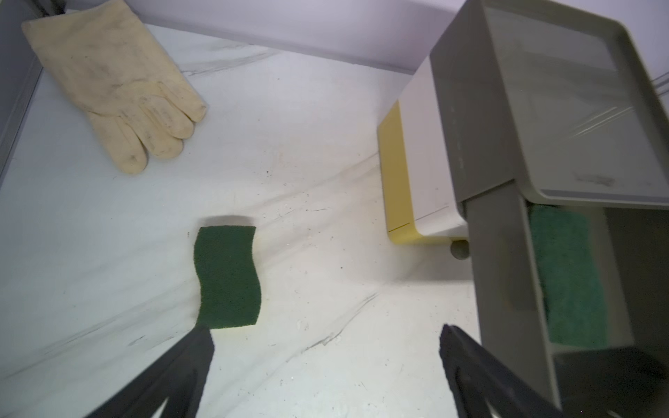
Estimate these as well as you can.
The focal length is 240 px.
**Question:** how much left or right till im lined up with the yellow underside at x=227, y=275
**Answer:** 12.0 centimeters to the left

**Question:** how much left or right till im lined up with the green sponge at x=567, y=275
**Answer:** 21.1 centimeters to the right

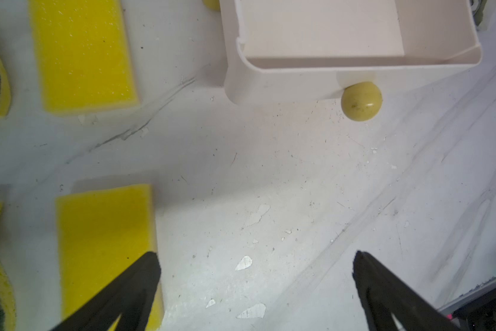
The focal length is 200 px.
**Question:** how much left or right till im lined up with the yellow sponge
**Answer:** 16.2 centimeters to the left

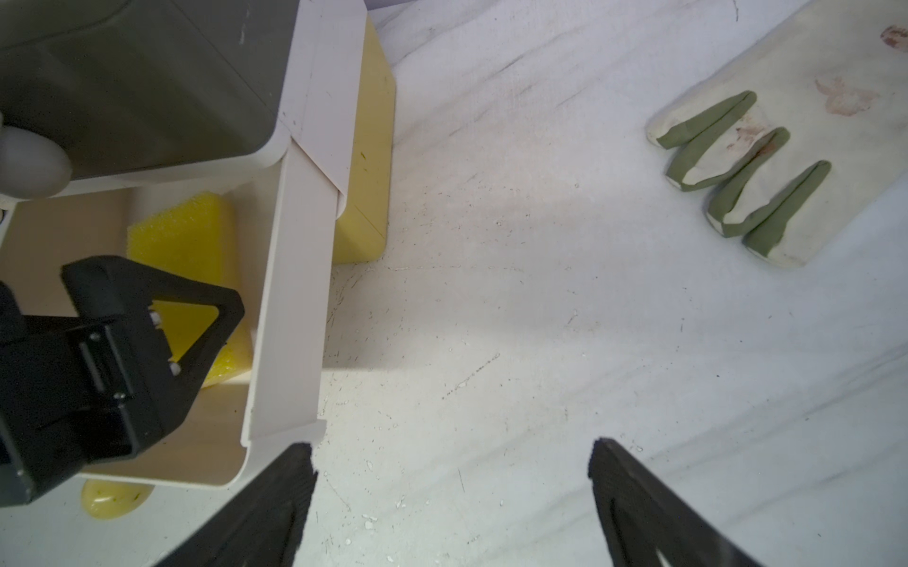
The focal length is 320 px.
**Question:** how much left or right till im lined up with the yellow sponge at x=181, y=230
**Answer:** 17.8 centimeters to the left

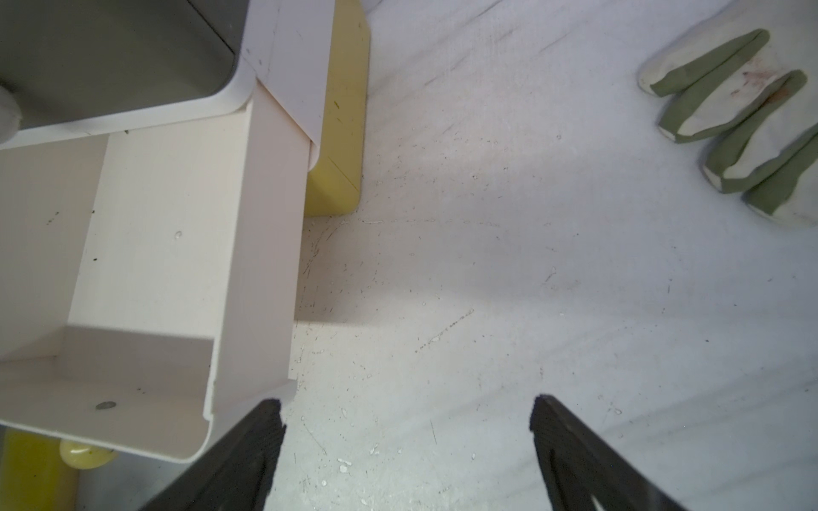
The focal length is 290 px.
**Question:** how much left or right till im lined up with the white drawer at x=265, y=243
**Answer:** 7.2 centimeters to the left

